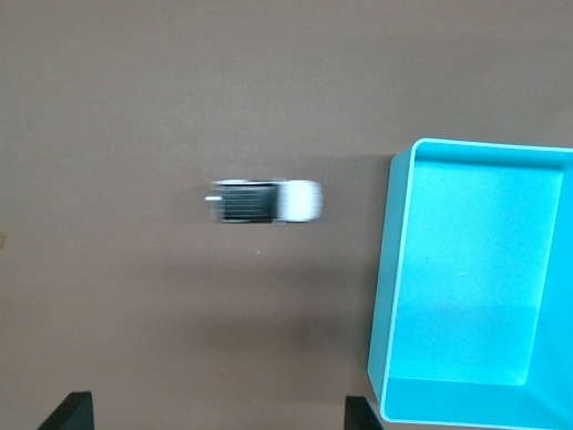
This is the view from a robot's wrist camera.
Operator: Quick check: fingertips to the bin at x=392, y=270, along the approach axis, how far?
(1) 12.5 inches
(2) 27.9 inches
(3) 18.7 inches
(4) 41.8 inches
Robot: (1) 12.5 inches
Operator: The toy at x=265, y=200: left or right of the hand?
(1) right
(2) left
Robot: (1) right
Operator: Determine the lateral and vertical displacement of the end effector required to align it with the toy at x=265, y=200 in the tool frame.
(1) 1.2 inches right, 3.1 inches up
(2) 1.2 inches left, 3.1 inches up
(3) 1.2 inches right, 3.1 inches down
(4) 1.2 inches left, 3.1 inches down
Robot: (1) 1.2 inches right, 3.1 inches up
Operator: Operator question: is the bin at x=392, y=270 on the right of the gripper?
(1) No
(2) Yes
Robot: (2) Yes
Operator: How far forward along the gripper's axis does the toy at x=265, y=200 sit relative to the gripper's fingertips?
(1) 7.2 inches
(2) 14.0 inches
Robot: (2) 14.0 inches
